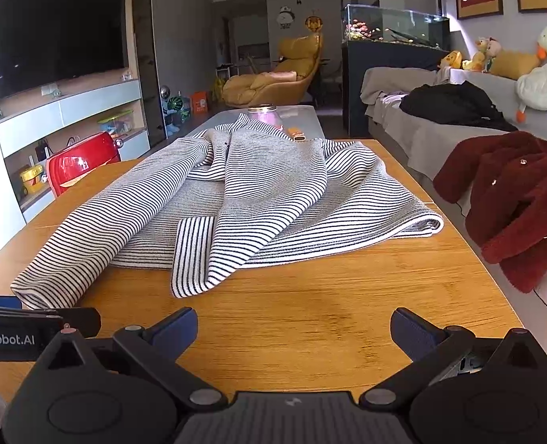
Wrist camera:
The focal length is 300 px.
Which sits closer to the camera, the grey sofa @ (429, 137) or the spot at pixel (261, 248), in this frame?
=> The spot at pixel (261, 248).
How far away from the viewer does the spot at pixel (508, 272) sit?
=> 18.7 inches.
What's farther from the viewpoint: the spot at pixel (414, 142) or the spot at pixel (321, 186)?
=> The spot at pixel (414, 142).
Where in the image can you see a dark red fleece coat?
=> (528, 200)
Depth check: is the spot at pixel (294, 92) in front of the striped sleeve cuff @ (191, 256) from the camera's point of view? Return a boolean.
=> False
